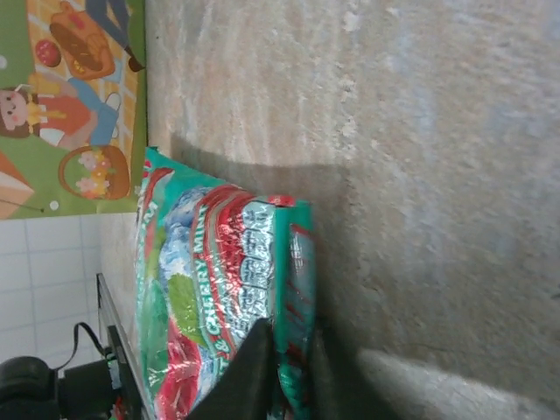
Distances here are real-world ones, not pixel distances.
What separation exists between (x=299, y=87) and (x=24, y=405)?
449 mm

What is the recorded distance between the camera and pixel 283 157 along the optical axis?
11.0 cm

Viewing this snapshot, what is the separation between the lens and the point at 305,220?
0.284ft

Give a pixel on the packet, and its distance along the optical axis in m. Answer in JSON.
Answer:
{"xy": [219, 280], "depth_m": 0.103}

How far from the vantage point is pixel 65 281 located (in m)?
0.668

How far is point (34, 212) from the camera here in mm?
223

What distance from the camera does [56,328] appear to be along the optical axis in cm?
67.1

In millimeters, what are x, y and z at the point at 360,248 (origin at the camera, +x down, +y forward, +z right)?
(9, 84, 19)

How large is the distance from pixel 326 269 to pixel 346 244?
11 mm

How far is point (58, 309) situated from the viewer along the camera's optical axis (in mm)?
668

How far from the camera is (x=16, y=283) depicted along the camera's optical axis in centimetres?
62.3

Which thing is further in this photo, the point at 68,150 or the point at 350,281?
the point at 68,150

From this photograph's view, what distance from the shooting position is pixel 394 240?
0.248ft

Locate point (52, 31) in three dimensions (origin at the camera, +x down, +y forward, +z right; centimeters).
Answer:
(-11.1, 21.0, -14.3)

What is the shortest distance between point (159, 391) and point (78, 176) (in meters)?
0.162

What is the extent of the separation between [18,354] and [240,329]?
2.530 ft

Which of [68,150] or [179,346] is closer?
[179,346]

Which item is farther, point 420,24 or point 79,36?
point 79,36
